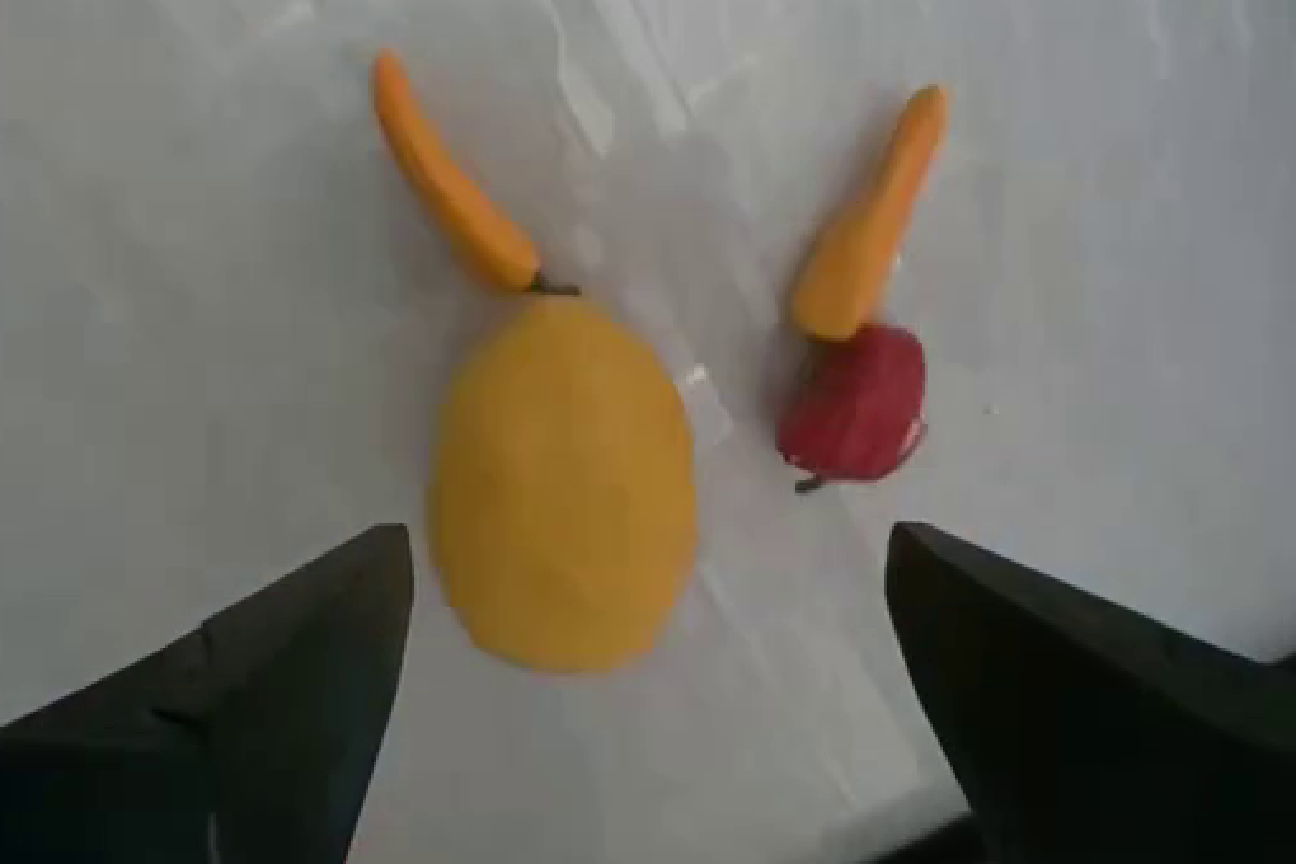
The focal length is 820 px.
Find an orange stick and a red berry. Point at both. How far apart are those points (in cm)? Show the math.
Orange stick: pixel (451, 176), depth ≈ 16.2 cm
Red berry: pixel (852, 407), depth ≈ 18.0 cm
Gap across the image ≈ 9.6 cm
Depth gap = 18.0 − 16.2 = 1.8 cm
Straight-line distance = √(gap across the image² + depth gap²) = √(9.6² + 1.8²) = 9.8 cm
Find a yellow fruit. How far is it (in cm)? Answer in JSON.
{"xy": [565, 489], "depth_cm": 14.6}
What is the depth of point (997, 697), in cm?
8.2
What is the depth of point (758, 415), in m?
0.20
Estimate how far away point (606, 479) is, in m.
0.15
